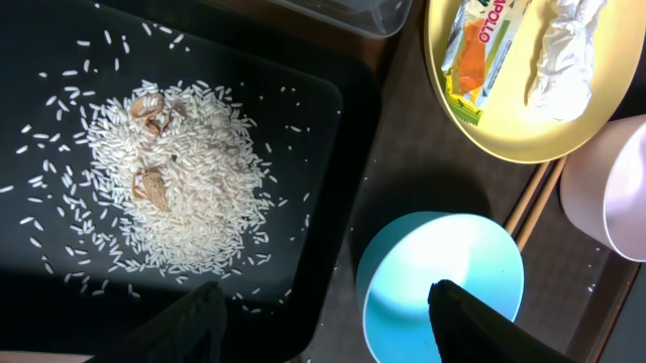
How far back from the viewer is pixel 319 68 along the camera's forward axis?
19.8 cm

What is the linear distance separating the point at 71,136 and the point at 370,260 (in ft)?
0.626

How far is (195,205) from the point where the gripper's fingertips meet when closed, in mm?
127

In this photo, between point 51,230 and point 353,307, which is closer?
point 51,230

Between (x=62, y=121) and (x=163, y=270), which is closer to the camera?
(x=62, y=121)

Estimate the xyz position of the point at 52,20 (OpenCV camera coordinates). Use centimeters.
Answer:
(-14.1, -8.4, 16.8)

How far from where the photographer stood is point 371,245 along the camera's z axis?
0.230 metres

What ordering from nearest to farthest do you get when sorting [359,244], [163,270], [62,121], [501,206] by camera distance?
[62,121]
[163,270]
[359,244]
[501,206]

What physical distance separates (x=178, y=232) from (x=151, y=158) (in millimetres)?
47

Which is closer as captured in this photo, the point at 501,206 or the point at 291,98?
the point at 291,98

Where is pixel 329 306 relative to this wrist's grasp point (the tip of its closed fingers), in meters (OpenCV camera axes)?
(0.004, 0.059, 0.149)

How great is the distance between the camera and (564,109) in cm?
23.8

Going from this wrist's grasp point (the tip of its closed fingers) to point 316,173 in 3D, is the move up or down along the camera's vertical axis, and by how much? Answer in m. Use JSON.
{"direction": "up", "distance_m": 0.039}

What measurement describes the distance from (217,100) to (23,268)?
147 mm

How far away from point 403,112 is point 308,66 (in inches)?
2.96

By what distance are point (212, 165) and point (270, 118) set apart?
0.152ft

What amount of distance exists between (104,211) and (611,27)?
0.379 metres

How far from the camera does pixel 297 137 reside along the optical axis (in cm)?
21.4

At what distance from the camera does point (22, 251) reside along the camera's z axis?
0.607ft

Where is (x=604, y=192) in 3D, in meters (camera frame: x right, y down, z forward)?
(0.200, 0.007, 0.233)

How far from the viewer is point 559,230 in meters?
0.291

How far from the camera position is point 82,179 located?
0.609ft

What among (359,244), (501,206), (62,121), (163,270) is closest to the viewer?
(62,121)

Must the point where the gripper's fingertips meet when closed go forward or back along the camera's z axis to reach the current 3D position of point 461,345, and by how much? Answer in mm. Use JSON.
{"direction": "back", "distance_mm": 19}

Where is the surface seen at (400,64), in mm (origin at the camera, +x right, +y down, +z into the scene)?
(51, -80, 222)

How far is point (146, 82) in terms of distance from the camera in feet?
0.607

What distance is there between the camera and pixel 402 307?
0.259 meters
